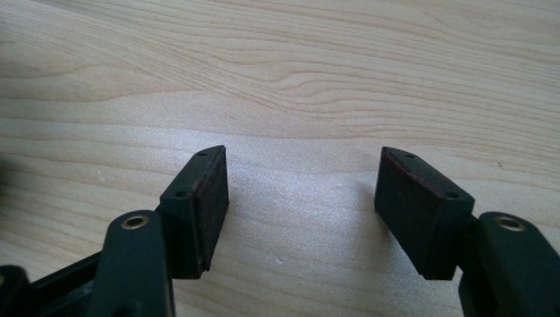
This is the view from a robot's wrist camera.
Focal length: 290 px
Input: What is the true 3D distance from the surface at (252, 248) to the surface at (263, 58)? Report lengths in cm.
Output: 9.4 cm
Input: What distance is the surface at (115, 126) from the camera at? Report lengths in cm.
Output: 12.3 cm
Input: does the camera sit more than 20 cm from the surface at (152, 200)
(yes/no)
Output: no
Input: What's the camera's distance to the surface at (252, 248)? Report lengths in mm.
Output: 98 mm
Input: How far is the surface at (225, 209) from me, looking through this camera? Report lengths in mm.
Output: 101 mm
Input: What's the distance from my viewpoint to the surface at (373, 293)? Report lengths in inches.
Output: 3.6 in
